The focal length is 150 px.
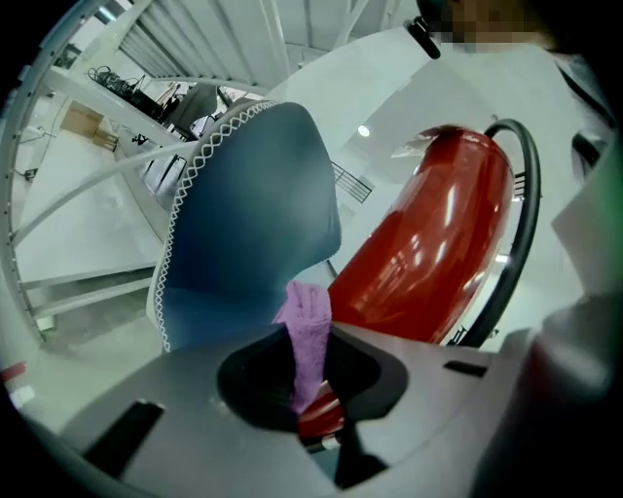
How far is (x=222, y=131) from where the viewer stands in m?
0.091

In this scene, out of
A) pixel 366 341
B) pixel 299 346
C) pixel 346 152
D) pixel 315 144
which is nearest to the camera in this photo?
pixel 366 341

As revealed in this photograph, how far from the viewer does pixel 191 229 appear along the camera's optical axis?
140mm

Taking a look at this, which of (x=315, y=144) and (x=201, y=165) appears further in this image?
(x=315, y=144)

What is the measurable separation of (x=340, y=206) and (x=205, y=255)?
580.1cm

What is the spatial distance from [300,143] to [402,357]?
11.75 inches

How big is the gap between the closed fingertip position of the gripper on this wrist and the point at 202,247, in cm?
17.0

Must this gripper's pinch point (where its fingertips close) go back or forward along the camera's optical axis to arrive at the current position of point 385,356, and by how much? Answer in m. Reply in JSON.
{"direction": "back", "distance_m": 0.055}

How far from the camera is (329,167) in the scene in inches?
13.82

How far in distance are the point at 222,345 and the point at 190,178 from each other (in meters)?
0.133

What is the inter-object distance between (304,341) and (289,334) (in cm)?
1.2

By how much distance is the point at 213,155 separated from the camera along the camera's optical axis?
101mm

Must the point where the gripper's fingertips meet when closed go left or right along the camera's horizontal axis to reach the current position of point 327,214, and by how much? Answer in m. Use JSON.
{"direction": "right", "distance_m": 0.042}

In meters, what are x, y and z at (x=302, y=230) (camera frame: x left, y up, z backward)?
(0.018, 0.045, -0.341)

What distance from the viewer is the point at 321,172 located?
12.78 inches

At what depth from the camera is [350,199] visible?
18.264ft

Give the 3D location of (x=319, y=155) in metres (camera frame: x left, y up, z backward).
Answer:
(-0.022, 0.211, -0.296)

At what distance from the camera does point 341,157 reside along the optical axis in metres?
5.301

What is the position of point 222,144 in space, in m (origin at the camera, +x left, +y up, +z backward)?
(0.076, 0.091, -0.101)

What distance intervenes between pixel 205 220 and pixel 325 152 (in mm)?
307

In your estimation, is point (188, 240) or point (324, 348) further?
point (188, 240)

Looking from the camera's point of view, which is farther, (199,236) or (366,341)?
(199,236)

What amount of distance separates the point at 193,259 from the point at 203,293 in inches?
3.01

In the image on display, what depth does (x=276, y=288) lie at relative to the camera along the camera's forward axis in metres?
0.385

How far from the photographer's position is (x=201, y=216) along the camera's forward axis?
0.141m

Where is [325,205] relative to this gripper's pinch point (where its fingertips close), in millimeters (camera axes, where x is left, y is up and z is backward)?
(-34, 171, -276)

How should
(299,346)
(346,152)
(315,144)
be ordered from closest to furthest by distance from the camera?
1. (299,346)
2. (315,144)
3. (346,152)
